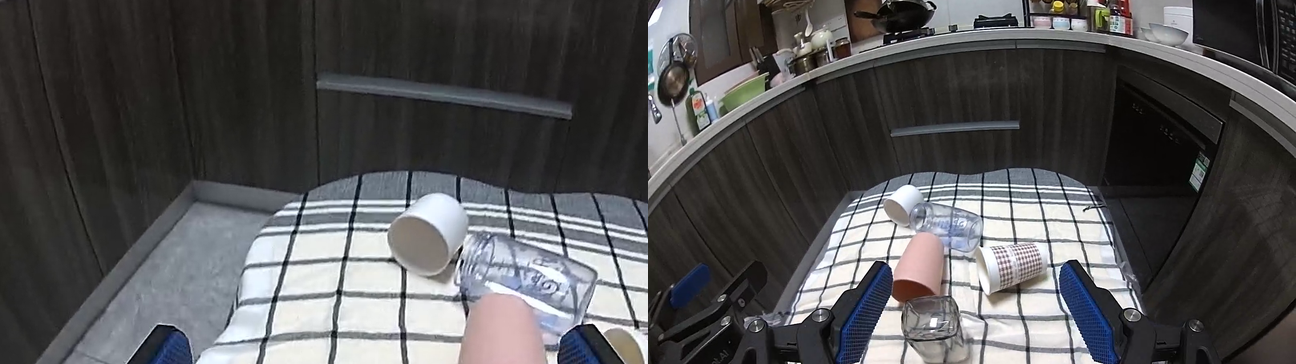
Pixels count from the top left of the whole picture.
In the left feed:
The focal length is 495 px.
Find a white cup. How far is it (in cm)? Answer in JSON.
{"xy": [429, 233], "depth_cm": 46.5}
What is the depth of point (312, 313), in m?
0.443
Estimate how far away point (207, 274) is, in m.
1.182
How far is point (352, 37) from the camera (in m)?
1.057
